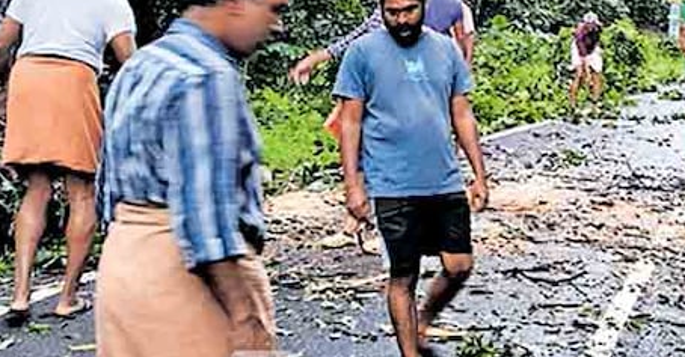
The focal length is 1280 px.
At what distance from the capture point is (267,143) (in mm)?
13922

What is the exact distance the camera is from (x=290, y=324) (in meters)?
6.80

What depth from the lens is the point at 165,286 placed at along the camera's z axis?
3.22 m

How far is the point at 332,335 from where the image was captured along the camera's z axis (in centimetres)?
657

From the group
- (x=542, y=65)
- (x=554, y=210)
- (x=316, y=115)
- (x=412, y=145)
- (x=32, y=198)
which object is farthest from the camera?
(x=542, y=65)

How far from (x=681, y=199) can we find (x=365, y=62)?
605 cm

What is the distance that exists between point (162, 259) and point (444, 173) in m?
2.41

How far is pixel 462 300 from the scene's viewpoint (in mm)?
7315

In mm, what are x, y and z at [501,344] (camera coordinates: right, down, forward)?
(794, 826, 6375)

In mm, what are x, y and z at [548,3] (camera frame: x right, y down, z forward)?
(4485, -3816, 27440)

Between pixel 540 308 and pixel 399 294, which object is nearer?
pixel 399 294

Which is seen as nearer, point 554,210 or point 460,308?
point 460,308

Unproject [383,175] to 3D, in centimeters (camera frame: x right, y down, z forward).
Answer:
(18, -1, 546)

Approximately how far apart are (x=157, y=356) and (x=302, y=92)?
14.3 metres

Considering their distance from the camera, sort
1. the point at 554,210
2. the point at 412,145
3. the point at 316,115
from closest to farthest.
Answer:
the point at 412,145 < the point at 554,210 < the point at 316,115

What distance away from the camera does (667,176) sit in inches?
480

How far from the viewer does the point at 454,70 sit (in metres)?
5.62

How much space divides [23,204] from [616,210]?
5.29 m

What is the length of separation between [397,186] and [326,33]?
12.2 metres

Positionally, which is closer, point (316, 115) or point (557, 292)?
point (557, 292)

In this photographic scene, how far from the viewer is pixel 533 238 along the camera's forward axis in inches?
359

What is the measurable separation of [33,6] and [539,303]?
3.14 metres

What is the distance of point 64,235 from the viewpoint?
8.63 meters
